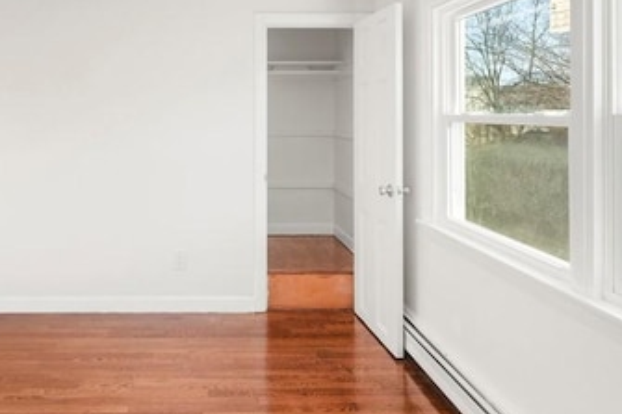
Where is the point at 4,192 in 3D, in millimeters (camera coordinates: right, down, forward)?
(-2154, -91, 3354)

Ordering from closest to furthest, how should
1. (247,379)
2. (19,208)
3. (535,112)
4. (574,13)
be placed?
(574,13) → (535,112) → (247,379) → (19,208)

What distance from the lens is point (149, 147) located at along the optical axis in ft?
11.6

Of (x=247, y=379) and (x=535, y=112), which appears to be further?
(x=247, y=379)

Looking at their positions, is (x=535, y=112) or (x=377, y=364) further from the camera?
(x=377, y=364)

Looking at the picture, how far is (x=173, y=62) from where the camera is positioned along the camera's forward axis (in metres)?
3.49

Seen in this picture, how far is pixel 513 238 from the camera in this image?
2.57 m

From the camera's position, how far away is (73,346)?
307 cm

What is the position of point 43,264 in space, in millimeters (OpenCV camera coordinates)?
(-1901, 416, 3496)

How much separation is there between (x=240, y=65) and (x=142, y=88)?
72 cm

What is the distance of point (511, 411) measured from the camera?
241cm

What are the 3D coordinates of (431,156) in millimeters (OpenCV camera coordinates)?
(644, -300, 3115)

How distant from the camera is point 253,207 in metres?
3.76

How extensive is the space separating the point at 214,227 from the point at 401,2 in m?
1.94

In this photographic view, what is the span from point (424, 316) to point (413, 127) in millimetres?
1095

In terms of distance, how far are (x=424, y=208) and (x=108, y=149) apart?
2107 mm

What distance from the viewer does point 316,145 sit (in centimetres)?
560

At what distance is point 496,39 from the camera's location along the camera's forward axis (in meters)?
2.62

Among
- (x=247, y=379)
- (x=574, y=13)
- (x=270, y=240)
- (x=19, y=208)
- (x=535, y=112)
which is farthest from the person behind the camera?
(x=270, y=240)

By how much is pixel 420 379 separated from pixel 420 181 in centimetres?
107

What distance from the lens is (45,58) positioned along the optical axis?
10.8 feet

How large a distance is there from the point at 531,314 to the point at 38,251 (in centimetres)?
299
